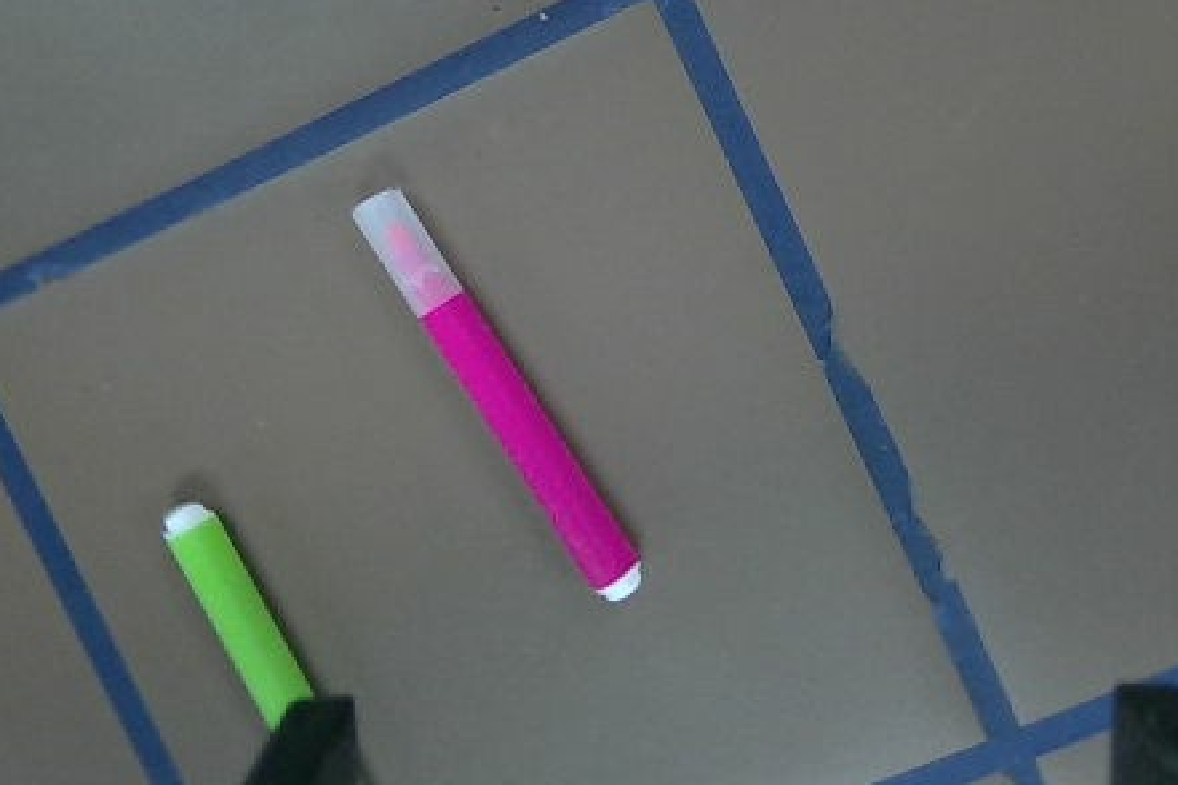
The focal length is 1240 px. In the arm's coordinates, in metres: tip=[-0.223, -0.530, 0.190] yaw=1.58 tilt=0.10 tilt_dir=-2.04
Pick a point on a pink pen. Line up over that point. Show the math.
Pink pen: at (450, 313)
Spot straight below the gripper: (744, 433)
Offset right in the image ≈ -0.081 m
Offset up in the image ≈ 0.037 m
Image right, in the arm's axes = (cos(yaw), sin(yaw)) = (cos(1.58), sin(1.58)) = (-0.009, 1.000)
Image up, in the arm's axes = (-sin(yaw), cos(yaw)) = (-1.000, -0.009)
Move = offset right × image right + offset up × image up = -0.081 × (-0.009, 1.000) + 0.037 × (-1.000, -0.009) = (-0.036, -0.081) m
Goal = tip + move = (-0.223, -0.530) + (-0.036, -0.081) = (-0.259, -0.611) m
Length of the move = √((-0.036)² + (-0.081)²) = 0.089 m
Lined up already (within 0.02 m)? 0.089 ≥ 0.02, so no
